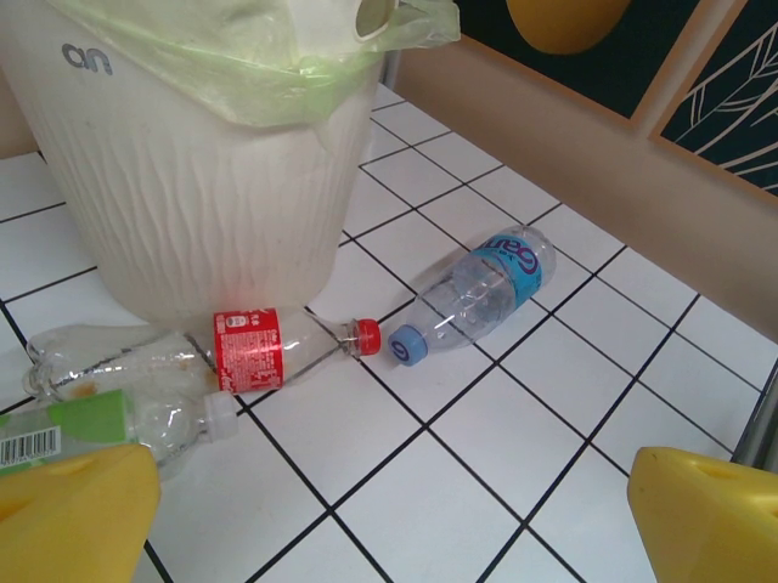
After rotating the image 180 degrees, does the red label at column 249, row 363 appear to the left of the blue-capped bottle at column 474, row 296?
No.
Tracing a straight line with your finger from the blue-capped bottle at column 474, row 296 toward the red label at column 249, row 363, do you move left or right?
Left.
